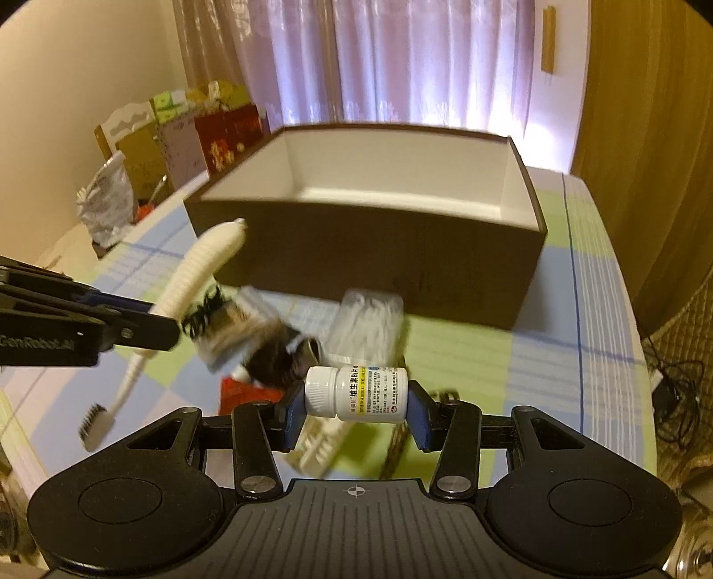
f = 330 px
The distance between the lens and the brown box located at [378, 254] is 11 inches.
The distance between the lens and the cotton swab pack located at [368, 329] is 11 inches.
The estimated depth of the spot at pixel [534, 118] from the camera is 39 inches.
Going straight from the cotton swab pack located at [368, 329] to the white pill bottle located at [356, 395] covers 6 inches.
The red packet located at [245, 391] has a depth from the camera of 9 inches.
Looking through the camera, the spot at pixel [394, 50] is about 44 inches away.
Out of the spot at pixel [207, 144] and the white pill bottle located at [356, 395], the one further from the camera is the spot at pixel [207, 144].
